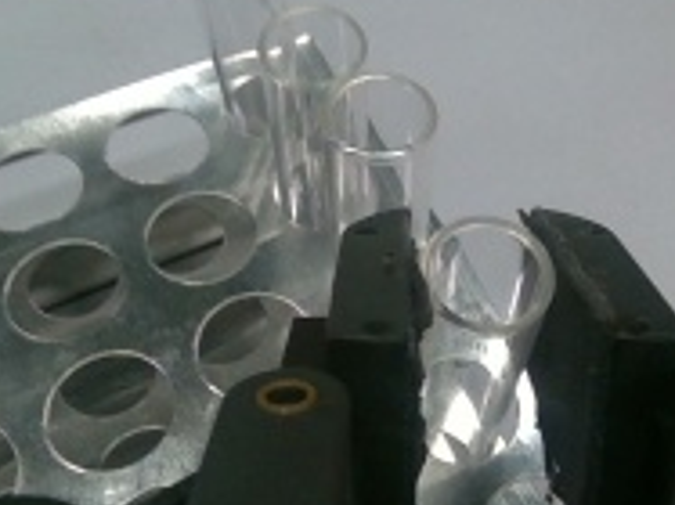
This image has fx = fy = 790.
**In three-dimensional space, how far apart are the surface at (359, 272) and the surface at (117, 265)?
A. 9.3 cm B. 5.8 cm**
B

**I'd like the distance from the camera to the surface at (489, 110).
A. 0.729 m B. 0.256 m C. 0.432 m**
B

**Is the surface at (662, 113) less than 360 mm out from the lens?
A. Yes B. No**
A

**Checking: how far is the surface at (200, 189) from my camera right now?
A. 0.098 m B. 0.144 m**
B

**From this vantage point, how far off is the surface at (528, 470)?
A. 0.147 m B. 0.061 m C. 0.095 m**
C

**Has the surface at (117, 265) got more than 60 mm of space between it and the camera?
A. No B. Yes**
B

